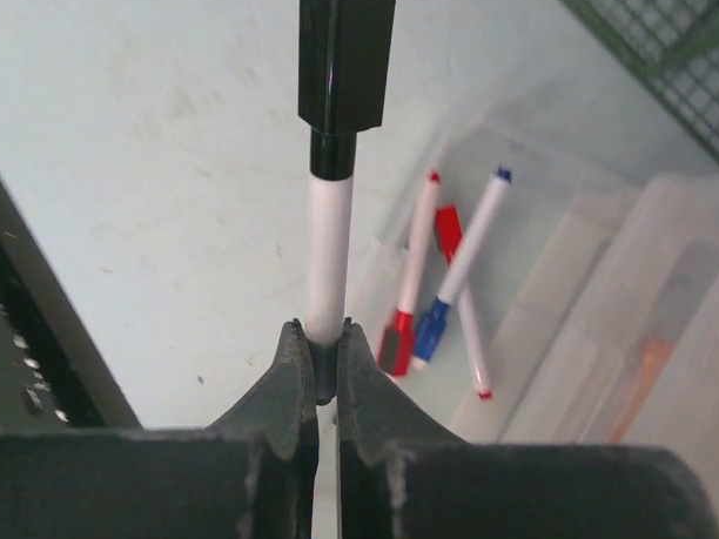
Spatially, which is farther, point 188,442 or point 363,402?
point 363,402

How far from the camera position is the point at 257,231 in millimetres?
274

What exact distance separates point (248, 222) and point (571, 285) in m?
0.182

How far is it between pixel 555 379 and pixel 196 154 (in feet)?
0.682

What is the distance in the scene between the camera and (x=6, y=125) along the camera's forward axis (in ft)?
0.851

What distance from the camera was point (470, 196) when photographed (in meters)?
0.282

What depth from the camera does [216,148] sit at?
0.269 m

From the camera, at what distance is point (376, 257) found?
28.0 centimetres

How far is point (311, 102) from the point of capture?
0.297 ft

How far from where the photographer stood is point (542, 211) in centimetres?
28.6

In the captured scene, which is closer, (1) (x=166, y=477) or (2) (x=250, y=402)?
(1) (x=166, y=477)

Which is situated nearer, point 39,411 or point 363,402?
point 363,402

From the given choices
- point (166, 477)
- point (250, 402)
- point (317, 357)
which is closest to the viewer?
point (166, 477)

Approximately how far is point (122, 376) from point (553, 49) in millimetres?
297

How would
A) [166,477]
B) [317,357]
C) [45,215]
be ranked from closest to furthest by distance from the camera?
1. [166,477]
2. [317,357]
3. [45,215]

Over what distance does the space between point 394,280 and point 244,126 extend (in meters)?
0.116

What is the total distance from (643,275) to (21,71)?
31.9cm

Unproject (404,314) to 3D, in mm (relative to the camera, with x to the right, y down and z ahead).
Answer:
(22, 23, 258)

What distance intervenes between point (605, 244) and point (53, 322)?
1.015ft

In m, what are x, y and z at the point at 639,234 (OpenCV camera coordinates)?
(0.116, -0.015, 0.216)

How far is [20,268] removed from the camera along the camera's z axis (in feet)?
0.875

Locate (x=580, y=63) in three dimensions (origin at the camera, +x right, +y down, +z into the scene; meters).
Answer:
(0.120, -0.112, 0.282)

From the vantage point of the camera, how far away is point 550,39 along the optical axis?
280mm
